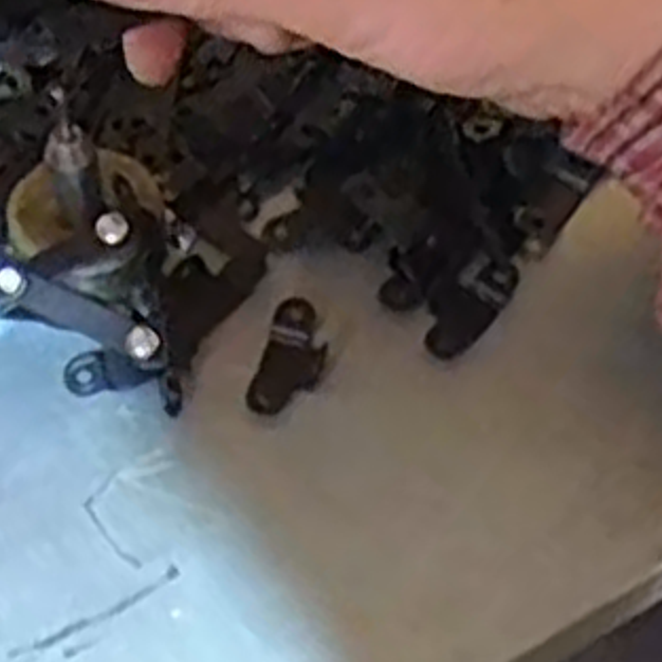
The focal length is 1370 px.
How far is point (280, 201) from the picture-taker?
37.2 centimetres

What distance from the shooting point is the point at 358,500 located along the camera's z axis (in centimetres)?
33.5

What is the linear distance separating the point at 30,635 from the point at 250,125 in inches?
5.89

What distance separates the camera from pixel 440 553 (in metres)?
0.327

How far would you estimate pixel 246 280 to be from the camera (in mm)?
365

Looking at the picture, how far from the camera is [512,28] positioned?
0.932 feet

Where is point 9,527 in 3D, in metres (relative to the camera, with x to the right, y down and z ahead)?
(-0.077, 0.047, 0.327)

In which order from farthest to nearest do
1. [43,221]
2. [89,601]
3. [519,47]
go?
1. [43,221]
2. [89,601]
3. [519,47]

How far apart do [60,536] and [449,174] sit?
5.46 inches

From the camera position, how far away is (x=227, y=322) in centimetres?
35.8

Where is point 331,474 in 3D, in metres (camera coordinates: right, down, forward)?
(0.000, 0.036, 0.338)

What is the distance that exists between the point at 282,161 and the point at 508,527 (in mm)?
118

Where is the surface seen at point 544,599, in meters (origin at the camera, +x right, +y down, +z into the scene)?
(0.050, 0.063, 0.321)

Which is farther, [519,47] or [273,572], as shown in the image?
[273,572]

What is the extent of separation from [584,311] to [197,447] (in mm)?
109

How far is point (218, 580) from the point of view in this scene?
32.1 centimetres

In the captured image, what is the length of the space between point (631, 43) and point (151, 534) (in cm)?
15.6

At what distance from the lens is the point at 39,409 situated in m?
0.341

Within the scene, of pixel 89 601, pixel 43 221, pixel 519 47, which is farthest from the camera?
pixel 43 221

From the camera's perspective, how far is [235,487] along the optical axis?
33.4 cm

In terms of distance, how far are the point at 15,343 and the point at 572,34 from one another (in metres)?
0.160

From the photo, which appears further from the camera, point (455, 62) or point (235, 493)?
point (235, 493)
